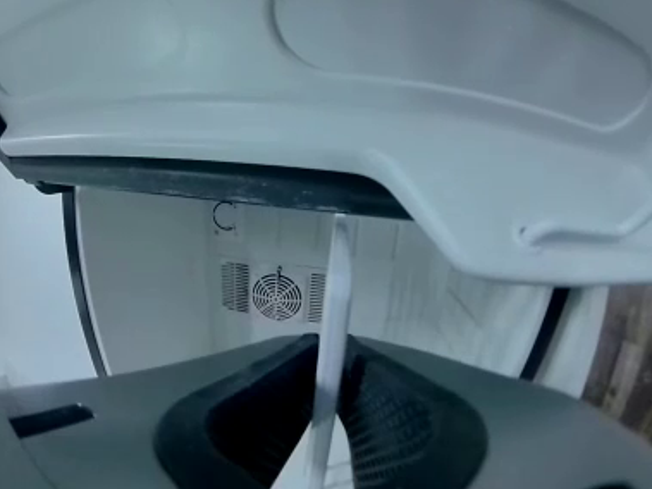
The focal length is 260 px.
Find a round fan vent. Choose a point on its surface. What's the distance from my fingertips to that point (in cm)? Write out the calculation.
Where the fingertips would meet: pixel (308, 336), depth ≈ 10.7 cm
Round fan vent: pixel (277, 291), depth ≈ 39.3 cm
Ahead = object depth - fingertip depth = 39.3 - 10.7 = 28.6 cm
Right of the fingertips ≈ -6.7 cm
Down from the fingertips ≈ 6.9 cm
Straight-line distance = √(ahead² + right² + down²) = √(28.6² + (-6.7)² + 6.9²) = 30.2 cm
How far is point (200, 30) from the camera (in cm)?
6.8
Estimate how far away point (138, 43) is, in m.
0.070
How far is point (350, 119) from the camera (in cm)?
8.0
